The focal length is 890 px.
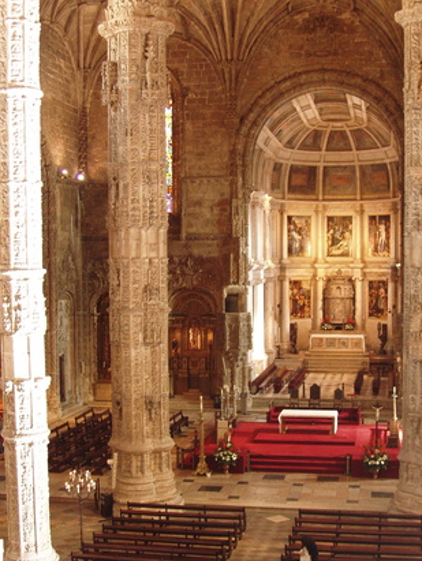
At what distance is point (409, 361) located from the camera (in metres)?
19.3

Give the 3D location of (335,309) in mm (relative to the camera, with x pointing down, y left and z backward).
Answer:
(1467, -6352, -45488)

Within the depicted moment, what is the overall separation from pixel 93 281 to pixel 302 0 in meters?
13.1

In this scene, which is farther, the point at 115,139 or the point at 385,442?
the point at 385,442

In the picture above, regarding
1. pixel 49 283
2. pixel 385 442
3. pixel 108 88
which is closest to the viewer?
pixel 108 88

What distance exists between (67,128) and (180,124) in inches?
170

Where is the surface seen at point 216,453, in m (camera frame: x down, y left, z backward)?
(4.80, -0.15, -24.58)

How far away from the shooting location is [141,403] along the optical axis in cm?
2012

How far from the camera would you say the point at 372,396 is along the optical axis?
34289mm

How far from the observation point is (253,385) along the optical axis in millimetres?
35546

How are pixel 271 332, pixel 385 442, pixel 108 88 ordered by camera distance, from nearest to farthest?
pixel 108 88 → pixel 385 442 → pixel 271 332

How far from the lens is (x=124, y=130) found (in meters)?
20.1

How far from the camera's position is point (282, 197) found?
44160 millimetres

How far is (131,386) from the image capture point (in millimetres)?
20053

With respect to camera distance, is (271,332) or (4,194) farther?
(271,332)

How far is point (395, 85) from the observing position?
106ft

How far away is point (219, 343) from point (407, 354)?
51.5ft

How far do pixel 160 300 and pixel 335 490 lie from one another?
6878mm

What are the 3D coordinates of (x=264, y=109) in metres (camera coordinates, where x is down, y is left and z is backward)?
(-6.41, -2.00, -33.67)

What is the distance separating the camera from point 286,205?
44.6 m

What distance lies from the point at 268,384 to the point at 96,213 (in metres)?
9.70

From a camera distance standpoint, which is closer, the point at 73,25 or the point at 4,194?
the point at 4,194

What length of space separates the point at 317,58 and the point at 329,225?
13872 mm
